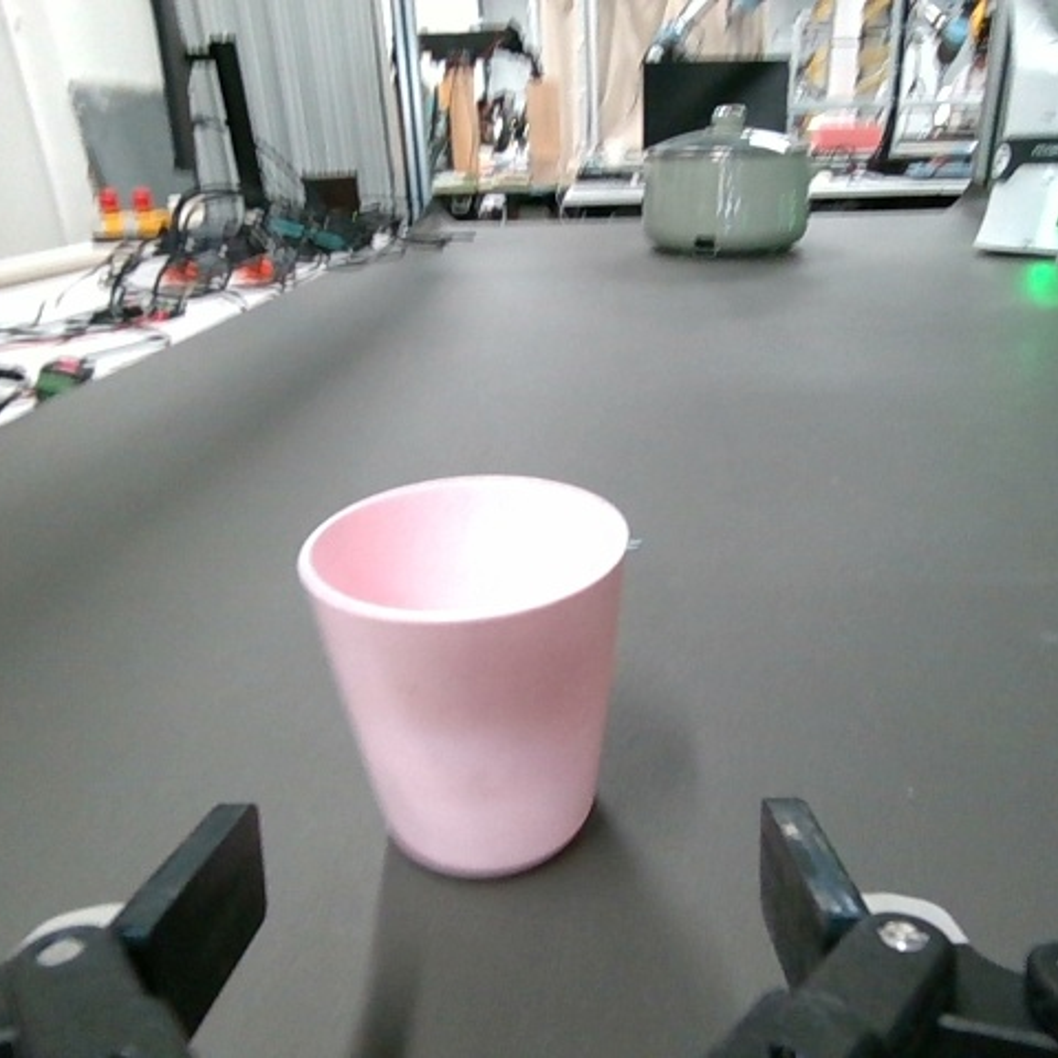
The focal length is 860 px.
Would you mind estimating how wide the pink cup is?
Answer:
65 millimeters
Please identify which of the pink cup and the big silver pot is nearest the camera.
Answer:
the pink cup
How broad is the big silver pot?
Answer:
232 millimeters
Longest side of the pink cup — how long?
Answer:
101 millimeters
